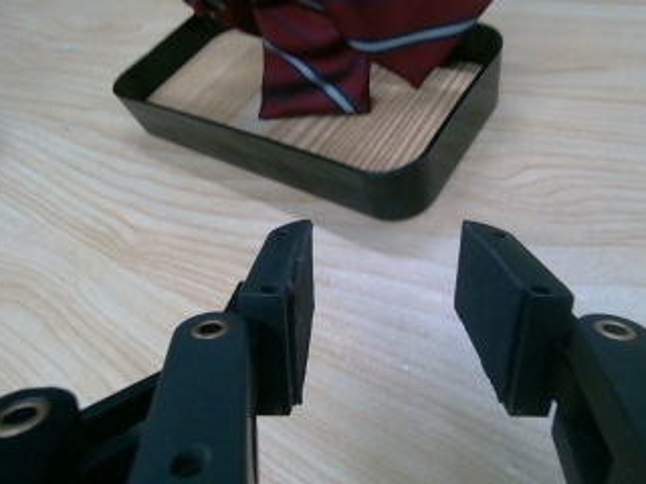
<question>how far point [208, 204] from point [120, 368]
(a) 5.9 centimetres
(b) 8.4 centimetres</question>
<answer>b</answer>
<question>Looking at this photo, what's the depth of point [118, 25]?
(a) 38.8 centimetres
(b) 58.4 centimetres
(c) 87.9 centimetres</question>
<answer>a</answer>
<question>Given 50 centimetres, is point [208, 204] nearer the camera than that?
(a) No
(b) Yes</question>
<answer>b</answer>
